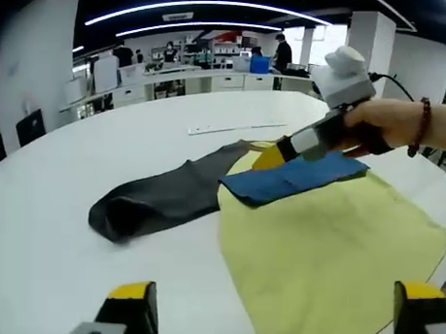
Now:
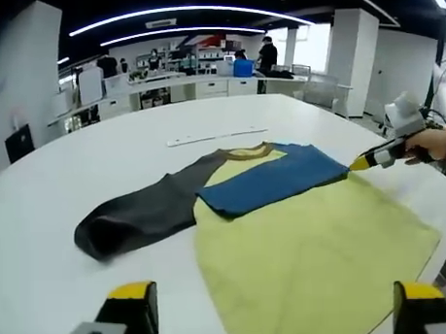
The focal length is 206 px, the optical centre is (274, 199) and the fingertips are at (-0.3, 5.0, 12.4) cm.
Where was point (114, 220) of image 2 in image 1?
[134, 201]
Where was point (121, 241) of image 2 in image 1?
[140, 223]
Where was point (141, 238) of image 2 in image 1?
[161, 221]
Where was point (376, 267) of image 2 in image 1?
[390, 262]
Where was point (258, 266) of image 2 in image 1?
[282, 254]
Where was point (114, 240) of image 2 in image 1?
[133, 221]
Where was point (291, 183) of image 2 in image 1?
[312, 176]
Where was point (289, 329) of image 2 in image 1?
[311, 318]
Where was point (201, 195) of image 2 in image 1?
[224, 182]
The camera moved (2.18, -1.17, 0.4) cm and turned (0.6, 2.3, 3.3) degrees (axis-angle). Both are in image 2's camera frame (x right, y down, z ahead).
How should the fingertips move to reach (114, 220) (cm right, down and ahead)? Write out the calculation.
In image 1: (134, 201)
Lens distortion: too large to triangulate
Depth ≈ 20.9 cm
Right of the camera ≈ -21.1 cm
Down from the camera ≈ 2.9 cm
Offset = (right, down, depth) − fingertips = (-21.1, 2.9, 20.9) − (-0.3, 5.0, 12.4) = (-20.8, -2.1, 8.5) cm
Between the fingers? no
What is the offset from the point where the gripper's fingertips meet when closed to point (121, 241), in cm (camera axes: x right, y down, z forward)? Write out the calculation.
In image 1: (140, 223)
Lens distortion: too large to triangulate
Depth ≈ 21.6 cm
Right of the camera ≈ -20.5 cm
Down from the camera ≈ 5.7 cm
Offset = (right, down, depth) − fingertips = (-20.5, 5.7, 21.6) − (-0.3, 5.0, 12.4) = (-20.2, 0.7, 9.2) cm
Between the fingers? no
